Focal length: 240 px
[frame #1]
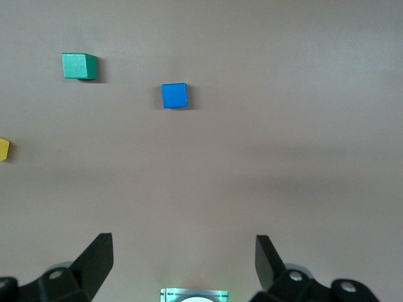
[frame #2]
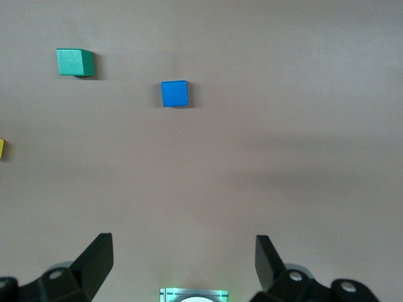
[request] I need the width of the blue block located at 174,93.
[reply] 5.3 cm
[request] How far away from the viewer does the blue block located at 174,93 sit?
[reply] 49.0 cm
